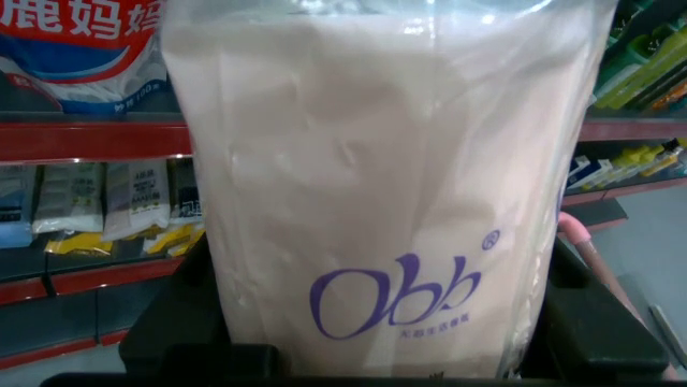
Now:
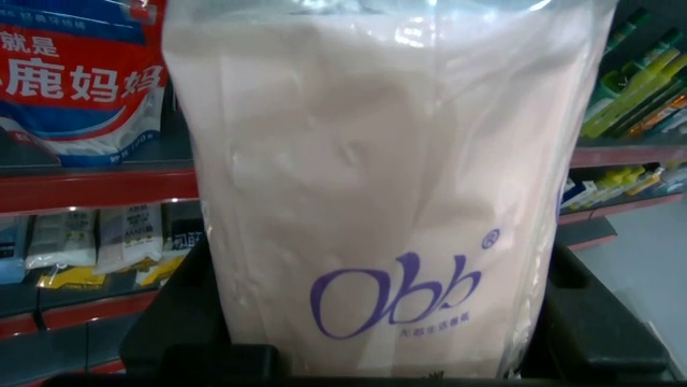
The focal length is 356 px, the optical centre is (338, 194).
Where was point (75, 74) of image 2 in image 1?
[74, 4]
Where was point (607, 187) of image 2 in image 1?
[623, 166]
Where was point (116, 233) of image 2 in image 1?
[123, 200]
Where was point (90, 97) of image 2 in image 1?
[91, 32]
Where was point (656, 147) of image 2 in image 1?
[680, 123]
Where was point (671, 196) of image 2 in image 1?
[684, 178]
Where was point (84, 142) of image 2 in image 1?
[86, 86]
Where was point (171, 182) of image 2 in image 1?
[178, 136]
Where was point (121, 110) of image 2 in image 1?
[125, 50]
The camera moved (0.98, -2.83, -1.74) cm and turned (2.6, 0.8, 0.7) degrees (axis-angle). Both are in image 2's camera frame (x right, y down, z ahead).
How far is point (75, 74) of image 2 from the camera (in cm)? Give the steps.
In image 1: (74, 4)
Lens distortion: small
With the camera's turn undone = (74, 4) rotated by (-2.6, -0.8, -0.7) degrees = (70, 26)
Shift in y = 26 - 74 = -48 px
Pixels from centre = 26 - 194 = -168 px
Depth = (focal length * move down - pixels from centre * move ahead) / shift = (356 * (-2.83) - (-168) * (-1.74)) / (-48) = (-1007.48 - 292.32) / (-48) = -1299.8 / (-48) = 27.1 cm
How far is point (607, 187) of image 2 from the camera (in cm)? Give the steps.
In image 1: (623, 166)
Lens distortion: small
With the camera's turn undone = (623, 166) rotated by (-2.6, -0.8, -0.7) degrees = (614, 179)
Shift in y = 179 - 187 = -8 px, too small to triangulate
Depth: about 117.0 cm
